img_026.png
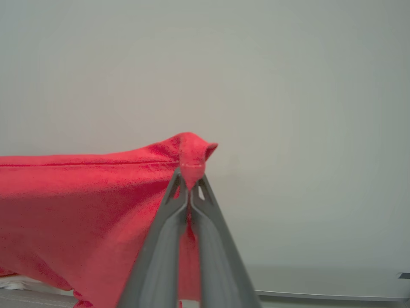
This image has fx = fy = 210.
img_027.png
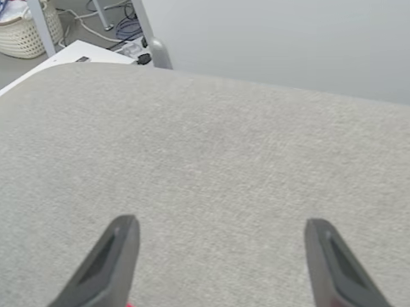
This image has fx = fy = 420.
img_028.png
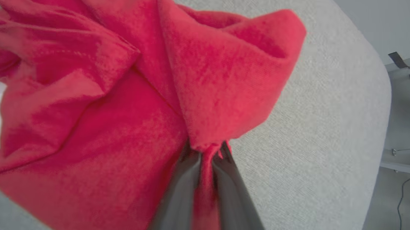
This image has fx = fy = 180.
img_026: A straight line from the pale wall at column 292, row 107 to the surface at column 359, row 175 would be 0.143 m long.
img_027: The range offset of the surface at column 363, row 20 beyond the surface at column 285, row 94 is 0.116 m.
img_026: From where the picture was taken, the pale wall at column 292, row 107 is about 0.254 m away.
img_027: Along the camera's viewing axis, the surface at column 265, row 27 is 0.690 m out.
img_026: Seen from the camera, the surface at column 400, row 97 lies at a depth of 0.246 m.
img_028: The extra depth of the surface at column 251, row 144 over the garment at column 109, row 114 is 0.091 m.
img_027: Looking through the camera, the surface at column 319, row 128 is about 0.398 m away.
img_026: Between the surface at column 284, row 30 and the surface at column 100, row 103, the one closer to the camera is the surface at column 284, row 30.
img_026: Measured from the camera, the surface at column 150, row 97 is 0.249 m away.
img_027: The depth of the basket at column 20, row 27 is 1.474 m.
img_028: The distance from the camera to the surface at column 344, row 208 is 0.249 m.
